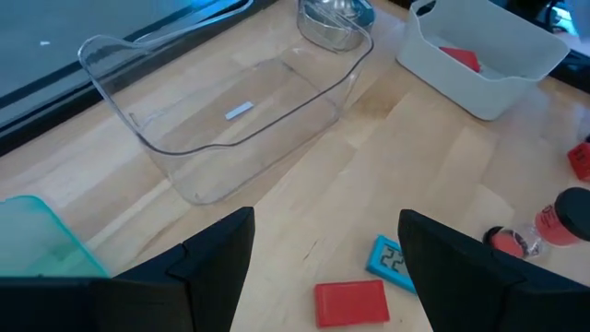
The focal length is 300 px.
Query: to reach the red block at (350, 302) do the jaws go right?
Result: yep
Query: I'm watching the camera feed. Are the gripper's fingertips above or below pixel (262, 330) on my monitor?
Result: above
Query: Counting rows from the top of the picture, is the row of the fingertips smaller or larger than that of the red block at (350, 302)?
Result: smaller
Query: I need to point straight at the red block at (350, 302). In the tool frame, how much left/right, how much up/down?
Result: right 3.5 cm, down 14.1 cm
